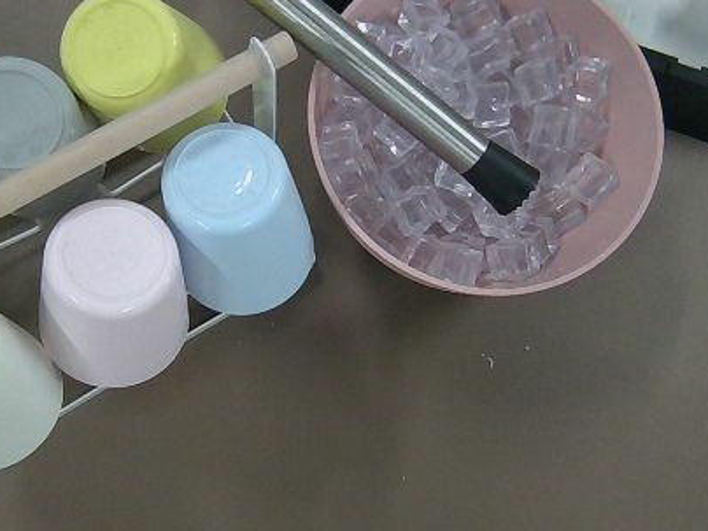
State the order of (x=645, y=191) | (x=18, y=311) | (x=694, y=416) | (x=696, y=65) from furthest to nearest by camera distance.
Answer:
(x=696, y=65) > (x=694, y=416) > (x=18, y=311) > (x=645, y=191)

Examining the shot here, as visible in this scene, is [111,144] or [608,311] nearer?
[111,144]

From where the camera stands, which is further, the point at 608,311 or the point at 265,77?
the point at 608,311

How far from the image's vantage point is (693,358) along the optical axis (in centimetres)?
53.9

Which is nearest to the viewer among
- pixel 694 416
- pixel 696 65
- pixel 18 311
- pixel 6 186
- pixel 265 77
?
pixel 6 186

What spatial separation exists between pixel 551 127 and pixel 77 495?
0.36m

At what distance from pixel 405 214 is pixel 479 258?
0.05 m

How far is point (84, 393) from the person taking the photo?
1.590 feet

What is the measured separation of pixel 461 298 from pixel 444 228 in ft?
0.19

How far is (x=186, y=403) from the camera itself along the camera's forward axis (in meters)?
0.49

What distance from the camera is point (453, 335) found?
52.3 centimetres

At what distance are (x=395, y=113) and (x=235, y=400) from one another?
198mm

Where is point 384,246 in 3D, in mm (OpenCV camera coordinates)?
(18, -11, 481)

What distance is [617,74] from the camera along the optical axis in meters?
0.49

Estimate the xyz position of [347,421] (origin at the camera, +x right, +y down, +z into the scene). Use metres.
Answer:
(-0.004, 0.097, 0.503)

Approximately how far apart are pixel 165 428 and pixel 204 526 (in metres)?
0.06

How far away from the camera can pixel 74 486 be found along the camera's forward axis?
474 millimetres

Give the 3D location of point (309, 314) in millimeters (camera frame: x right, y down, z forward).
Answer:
(-28, 31, 515)

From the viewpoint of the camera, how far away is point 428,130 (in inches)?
17.49

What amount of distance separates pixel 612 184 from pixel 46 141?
1.039 ft

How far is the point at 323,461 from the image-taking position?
1.625 ft

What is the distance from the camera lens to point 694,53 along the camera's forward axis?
710 mm

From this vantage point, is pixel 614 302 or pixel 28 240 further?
pixel 614 302
